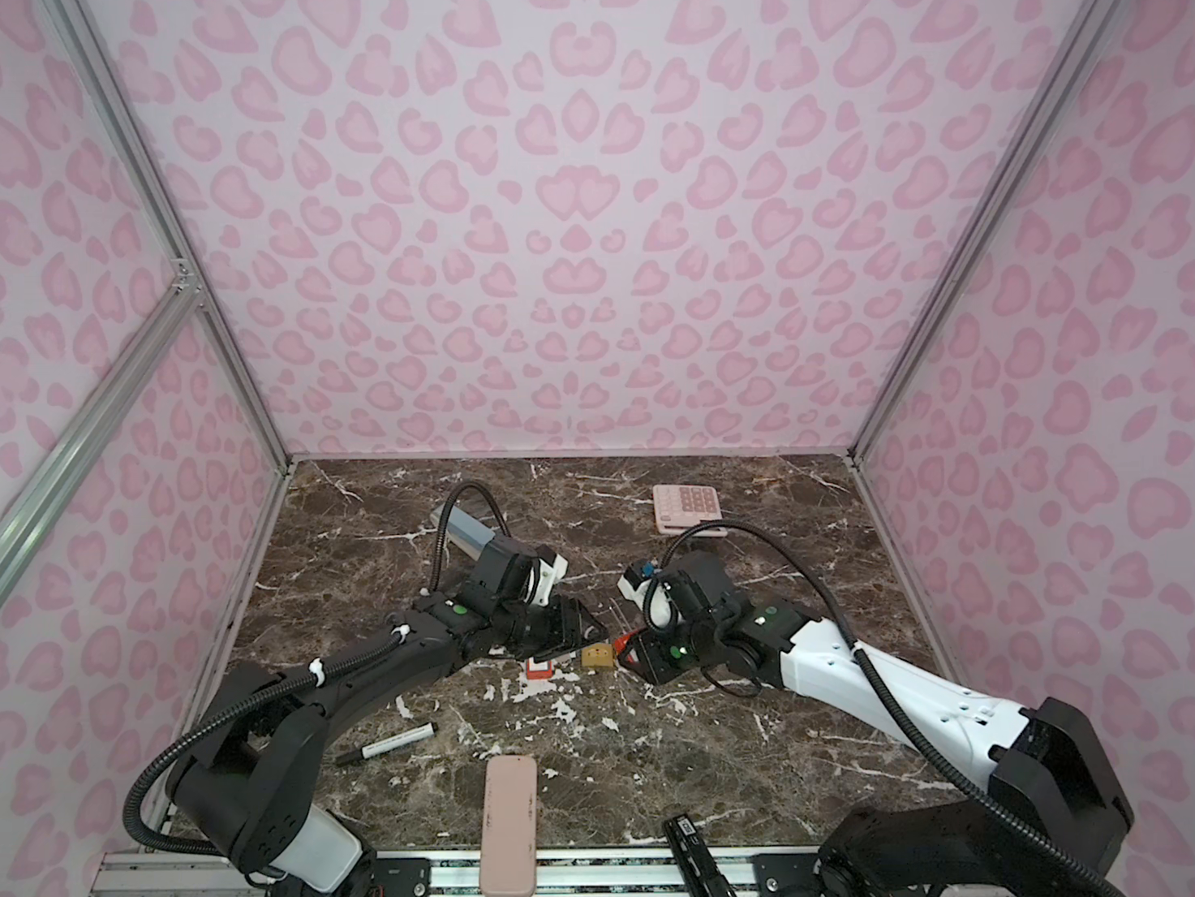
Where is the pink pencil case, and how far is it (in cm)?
(509, 778), 81.8 cm
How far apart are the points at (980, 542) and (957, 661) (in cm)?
19.8
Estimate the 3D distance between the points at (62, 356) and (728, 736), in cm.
99.3
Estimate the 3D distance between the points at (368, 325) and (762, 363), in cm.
70.8
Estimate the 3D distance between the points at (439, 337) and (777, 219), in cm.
57.0
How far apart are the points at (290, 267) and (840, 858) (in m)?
1.092
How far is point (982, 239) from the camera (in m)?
0.898
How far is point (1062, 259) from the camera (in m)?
0.799
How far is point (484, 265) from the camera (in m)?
0.969
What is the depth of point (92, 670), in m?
0.770
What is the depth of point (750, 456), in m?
1.223
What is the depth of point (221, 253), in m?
0.939
